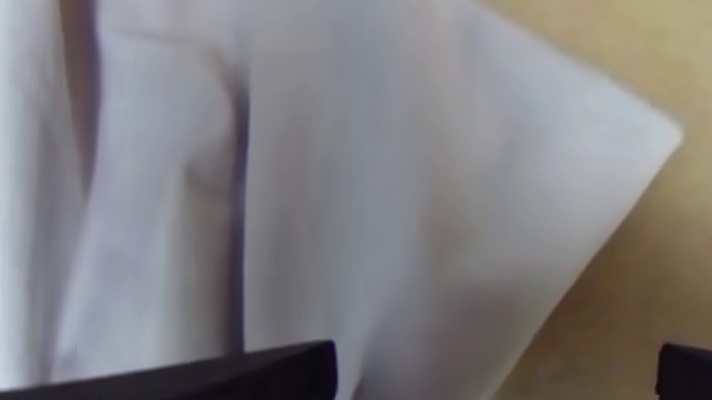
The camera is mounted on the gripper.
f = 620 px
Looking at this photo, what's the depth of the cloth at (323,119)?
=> 17.4 centimetres
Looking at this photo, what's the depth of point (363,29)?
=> 18.2 centimetres
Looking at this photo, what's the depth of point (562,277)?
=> 13.5 centimetres
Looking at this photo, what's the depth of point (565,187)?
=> 14.0 centimetres
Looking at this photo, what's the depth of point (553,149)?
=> 14.5 centimetres
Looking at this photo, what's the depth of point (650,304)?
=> 12.3 centimetres
